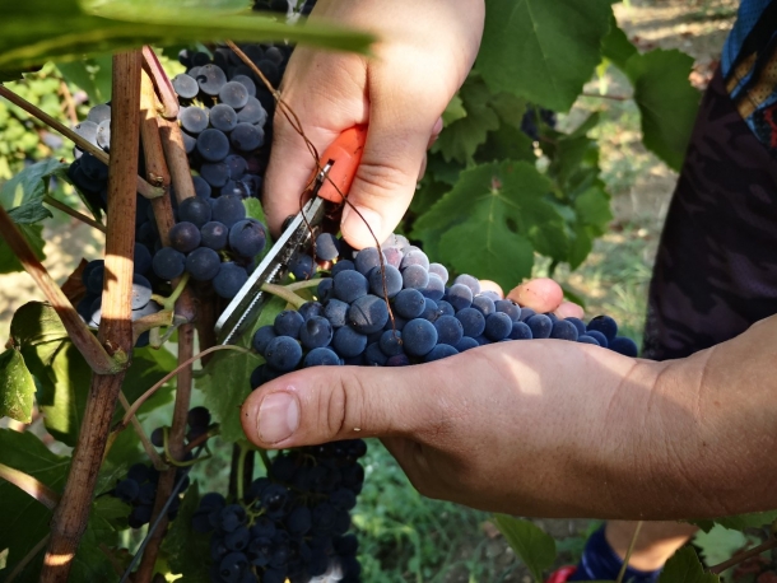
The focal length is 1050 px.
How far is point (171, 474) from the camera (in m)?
0.489
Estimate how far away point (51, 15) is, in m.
0.239
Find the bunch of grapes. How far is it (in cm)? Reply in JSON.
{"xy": [404, 315], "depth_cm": 43.5}
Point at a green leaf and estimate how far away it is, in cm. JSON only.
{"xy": [235, 377], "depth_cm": 47.2}
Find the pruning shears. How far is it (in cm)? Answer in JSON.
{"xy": [297, 232], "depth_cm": 46.8}
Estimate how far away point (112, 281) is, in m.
0.379
